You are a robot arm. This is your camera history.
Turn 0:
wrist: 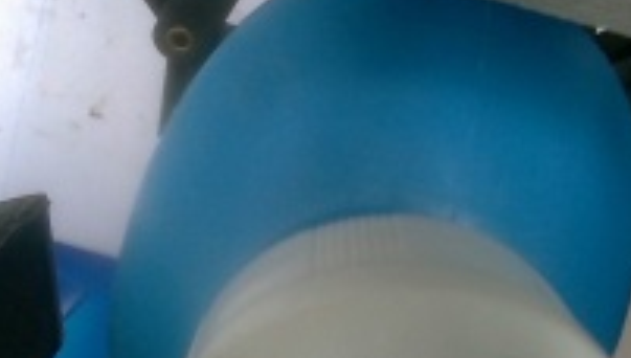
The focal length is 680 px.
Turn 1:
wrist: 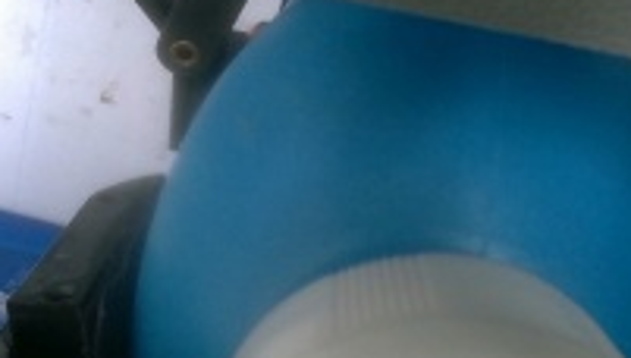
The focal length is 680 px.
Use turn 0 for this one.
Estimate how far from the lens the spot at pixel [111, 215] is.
15.1 inches.
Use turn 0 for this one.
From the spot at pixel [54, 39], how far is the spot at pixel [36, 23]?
0.5 inches.
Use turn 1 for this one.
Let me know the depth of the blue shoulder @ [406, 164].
2.7 inches.
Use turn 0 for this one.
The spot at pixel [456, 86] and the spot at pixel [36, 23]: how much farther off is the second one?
11.1 inches.
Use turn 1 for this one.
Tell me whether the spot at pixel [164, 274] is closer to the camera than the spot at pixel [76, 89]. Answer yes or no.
Yes.
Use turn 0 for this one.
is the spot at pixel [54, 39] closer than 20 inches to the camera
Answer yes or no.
Yes.
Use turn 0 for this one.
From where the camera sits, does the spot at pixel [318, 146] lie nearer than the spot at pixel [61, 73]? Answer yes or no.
Yes.
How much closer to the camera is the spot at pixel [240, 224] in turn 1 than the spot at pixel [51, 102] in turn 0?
11.6 inches.
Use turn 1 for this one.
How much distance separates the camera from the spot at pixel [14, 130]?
14.6 inches.
